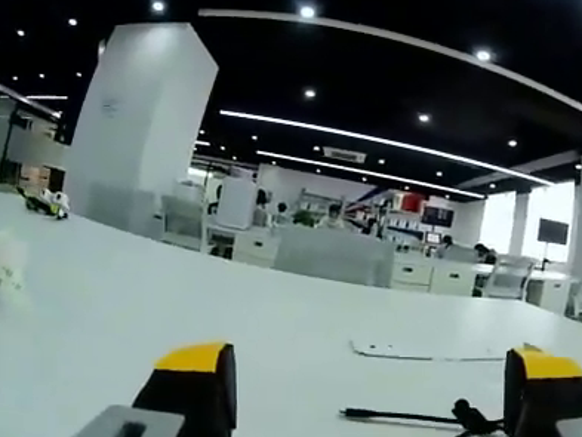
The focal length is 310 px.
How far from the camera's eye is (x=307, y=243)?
1.212 meters

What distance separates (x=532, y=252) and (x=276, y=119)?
5100 mm

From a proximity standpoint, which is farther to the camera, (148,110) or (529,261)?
(148,110)

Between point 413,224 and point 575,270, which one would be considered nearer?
point 575,270

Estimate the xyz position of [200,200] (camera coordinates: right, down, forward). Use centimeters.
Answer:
(-75.1, -13.5, 250.1)

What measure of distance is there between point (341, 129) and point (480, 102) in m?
2.287

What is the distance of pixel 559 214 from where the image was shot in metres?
4.285

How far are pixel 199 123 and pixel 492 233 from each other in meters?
5.037

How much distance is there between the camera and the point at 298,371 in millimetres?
381

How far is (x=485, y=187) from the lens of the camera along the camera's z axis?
473.3 cm

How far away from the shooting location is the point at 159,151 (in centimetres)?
280.8

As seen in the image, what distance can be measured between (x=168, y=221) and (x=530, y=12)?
11.803ft

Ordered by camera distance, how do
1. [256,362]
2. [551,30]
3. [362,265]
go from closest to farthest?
[256,362]
[362,265]
[551,30]

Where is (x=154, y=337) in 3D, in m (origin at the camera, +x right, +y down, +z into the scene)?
(-0.201, 0.165, 0.391)

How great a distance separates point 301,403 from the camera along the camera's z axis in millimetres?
300

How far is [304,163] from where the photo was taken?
17.322 ft

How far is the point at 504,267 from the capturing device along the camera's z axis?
7.206ft

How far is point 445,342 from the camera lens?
523mm

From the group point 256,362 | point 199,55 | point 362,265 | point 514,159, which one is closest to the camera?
point 256,362

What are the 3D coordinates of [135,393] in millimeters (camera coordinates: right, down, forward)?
(-167, 172, 250)

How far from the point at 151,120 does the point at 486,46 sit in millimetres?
3332

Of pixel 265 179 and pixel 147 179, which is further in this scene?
pixel 265 179

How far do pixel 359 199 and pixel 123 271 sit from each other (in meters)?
4.766
